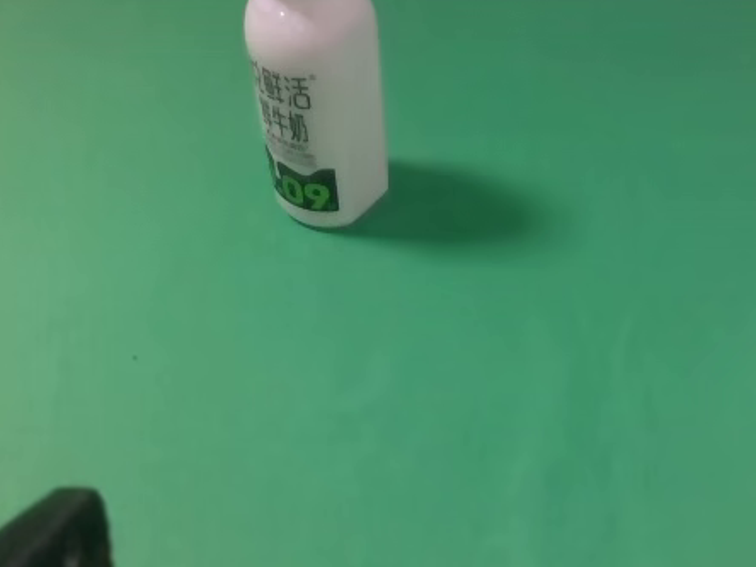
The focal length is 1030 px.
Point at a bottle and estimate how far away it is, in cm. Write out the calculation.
Position in the image: (312, 72)
Opposite edges: (252, 68), (379, 58)
Size in the image = √((379 - 252)² + (68 - 58)²) = 127 px
Actual size ≈ 5.5 cm
Depth = focal length × actual size / size in the image = 1030 × 5.5 / 127 = 44.6 cm
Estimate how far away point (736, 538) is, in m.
0.39
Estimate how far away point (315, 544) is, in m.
0.39
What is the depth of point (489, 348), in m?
0.46
